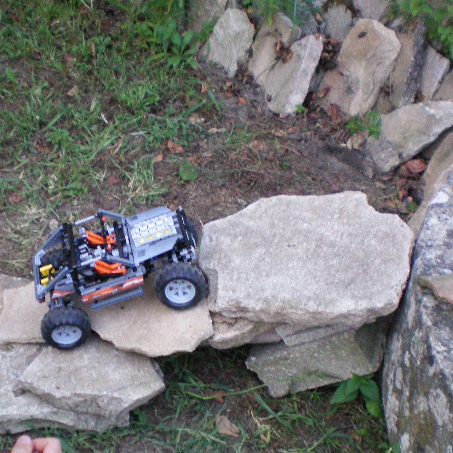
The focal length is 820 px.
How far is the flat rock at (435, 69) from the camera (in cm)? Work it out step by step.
Endpoints: (434, 49), (422, 100)
Physical span ≈ 15.4 cm
Span in pixels = √((434 − 422)² + (100 − 49)²) = 52 px
Distance = focal length × physical span / span in pixels = 820 × 15.4 / 52 = 242.8 cm
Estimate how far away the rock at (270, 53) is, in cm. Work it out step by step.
Endpoints: (289, 18), (250, 71)
Physical span ≈ 18.5 cm
Span in pixels = √((289 − 250)² + (71 − 18)²) = 66 px
Distance = focal length × physical span / span in pixels = 820 × 18.5 / 66 = 229.8 cm
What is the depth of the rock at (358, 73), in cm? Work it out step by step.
Endpoints: (375, 19), (327, 112)
Physical span ≈ 27.8 cm
Span in pixels = √((375 − 327)² + (112 − 19)²) = 105 px
Distance = focal length × physical span / span in pixels = 820 × 27.8 / 105 = 217.1 cm
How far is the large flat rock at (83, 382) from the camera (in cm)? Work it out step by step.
Endpoints: (37, 355), (149, 400)
Physical span ≈ 22.9 cm
Span in pixels = √((149 − 37)² + (400 − 355)²) = 121 px
Distance = focal length × physical span / span in pixels = 820 × 22.9 / 121 = 155.2 cm
